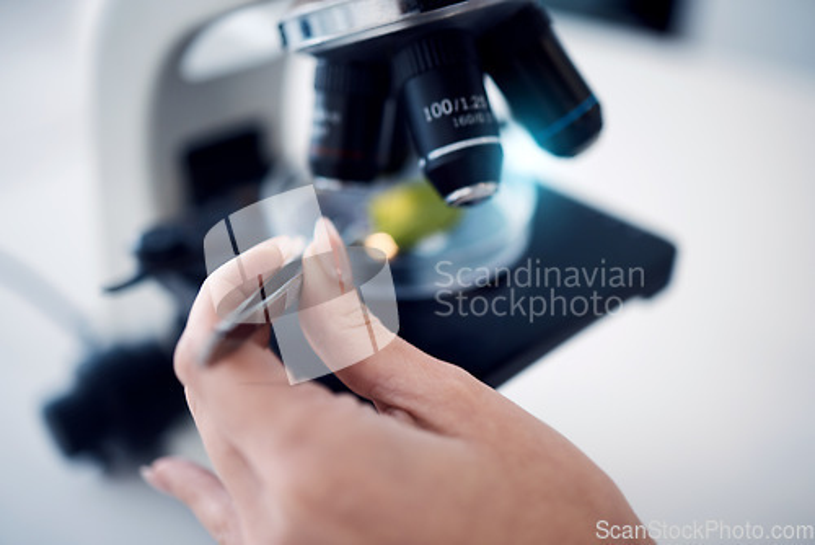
Need depth of the metal tweezers seen at (255, 309) from the camera.
Answer: 0.228 m.
Jaw opening for the metal tweezers seen at (255, 309)?
Answer: 0.009 m.
